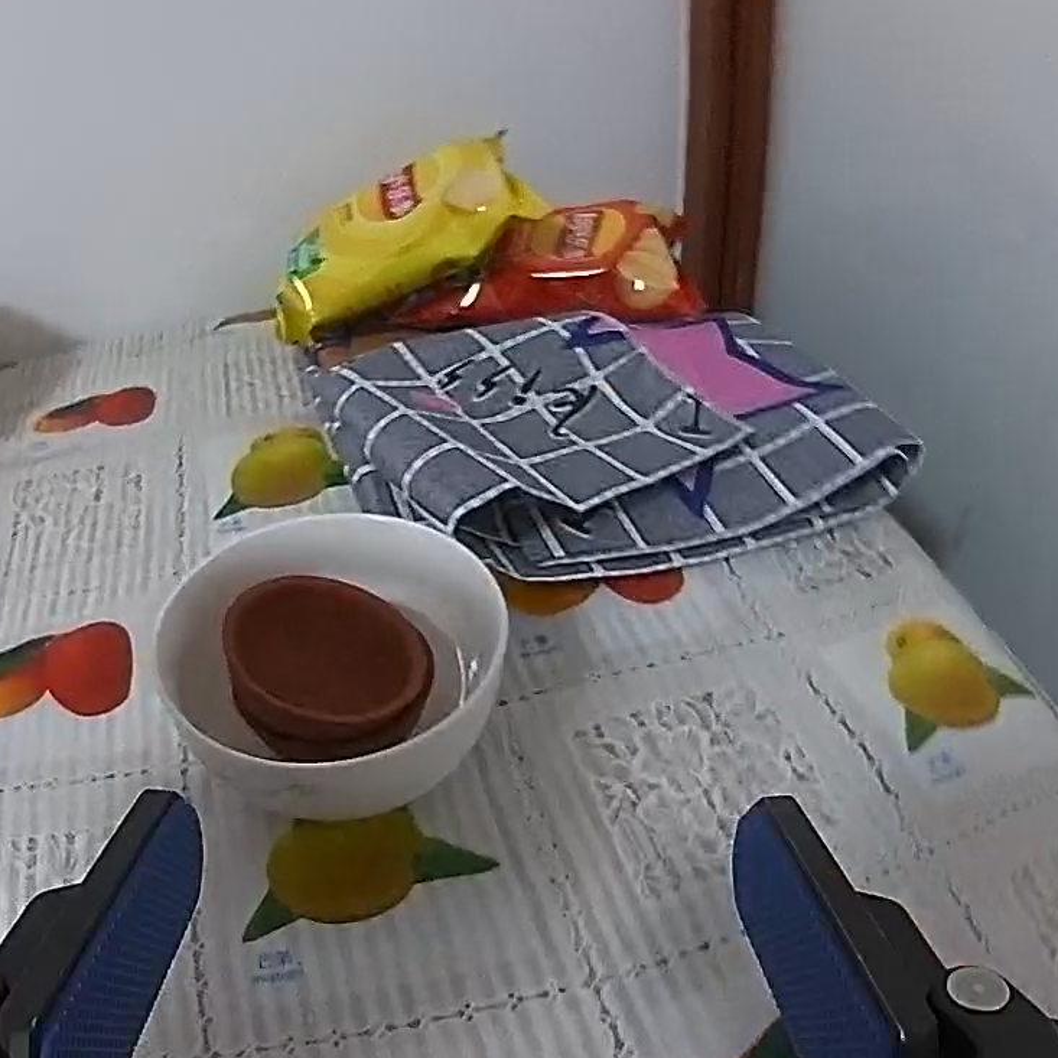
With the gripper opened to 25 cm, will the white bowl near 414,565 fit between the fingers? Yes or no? Yes.
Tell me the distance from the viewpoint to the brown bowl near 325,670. 29.8 cm.
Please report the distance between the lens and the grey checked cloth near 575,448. 42.2 cm.
